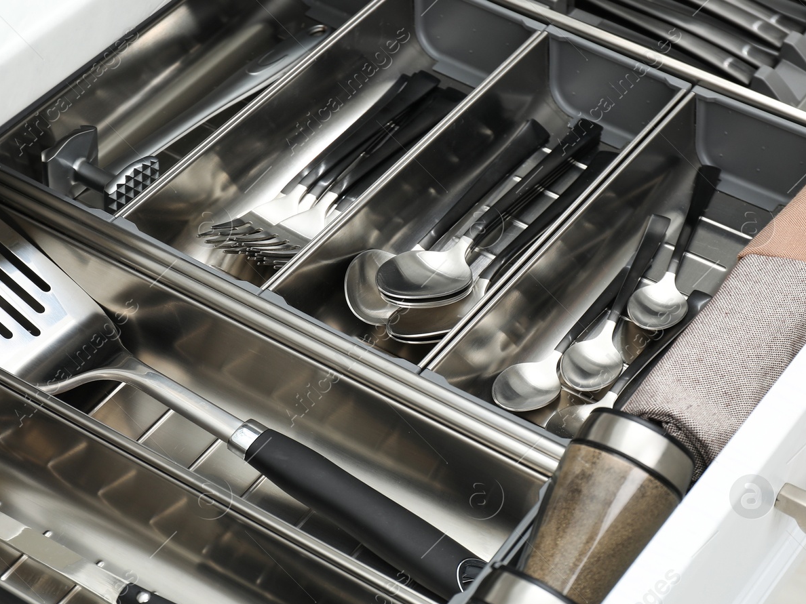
Along the camera's viewing axis, the spoon at (x=454, y=259) is 0.83 m out.
Of the two, point (x=559, y=600) and point (x=351, y=244), the farther is point (x=351, y=244).
The distance from the camera to the tray compartment at (x=261, y=396) comes out to 0.79 m.
Along the camera's viewing axis, point (x=136, y=327) is 0.81 m out.
The estimated depth of the stainless steel utensil at (x=86, y=346) from the camera is 0.80 m.
